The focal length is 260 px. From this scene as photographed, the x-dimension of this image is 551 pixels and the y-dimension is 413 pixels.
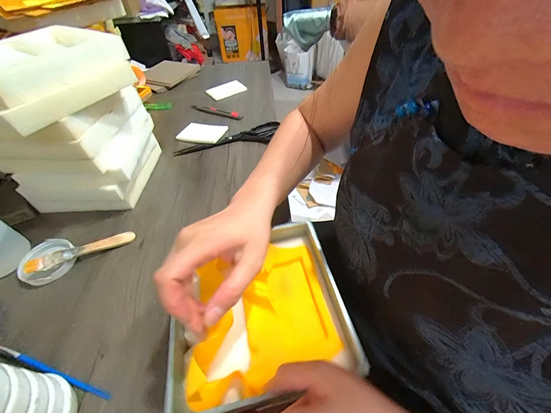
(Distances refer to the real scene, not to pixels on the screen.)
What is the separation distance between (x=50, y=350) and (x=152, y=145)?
368 millimetres

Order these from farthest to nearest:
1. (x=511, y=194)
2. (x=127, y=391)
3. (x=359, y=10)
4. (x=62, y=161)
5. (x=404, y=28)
1. (x=359, y=10)
2. (x=62, y=161)
3. (x=127, y=391)
4. (x=404, y=28)
5. (x=511, y=194)

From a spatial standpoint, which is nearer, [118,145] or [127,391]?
[127,391]

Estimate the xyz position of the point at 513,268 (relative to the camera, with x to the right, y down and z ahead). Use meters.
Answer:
(0.139, 0.036, 0.152)

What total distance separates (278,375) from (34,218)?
0.502m

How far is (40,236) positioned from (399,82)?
1.835ft

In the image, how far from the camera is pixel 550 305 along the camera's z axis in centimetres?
13.9

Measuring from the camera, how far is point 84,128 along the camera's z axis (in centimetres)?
37.1

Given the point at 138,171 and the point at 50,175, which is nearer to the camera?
the point at 50,175

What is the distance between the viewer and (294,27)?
1.105 metres

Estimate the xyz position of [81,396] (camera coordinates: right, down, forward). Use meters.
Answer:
(-0.209, 0.205, 0.281)

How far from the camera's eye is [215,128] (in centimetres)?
61.7

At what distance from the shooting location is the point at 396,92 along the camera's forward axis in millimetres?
220

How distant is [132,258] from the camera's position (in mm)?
404

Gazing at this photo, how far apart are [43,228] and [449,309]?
58.1 centimetres

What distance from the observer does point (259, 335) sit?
0.282 metres

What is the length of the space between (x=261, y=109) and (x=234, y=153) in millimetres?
188

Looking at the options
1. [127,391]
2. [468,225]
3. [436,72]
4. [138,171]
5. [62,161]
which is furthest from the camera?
[138,171]

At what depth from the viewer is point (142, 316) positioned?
339mm

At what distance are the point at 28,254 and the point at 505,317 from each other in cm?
56.1

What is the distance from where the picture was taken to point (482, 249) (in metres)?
0.165

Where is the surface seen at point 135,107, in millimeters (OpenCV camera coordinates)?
(-250, -176, 465)

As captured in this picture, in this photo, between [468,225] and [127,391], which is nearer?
[468,225]
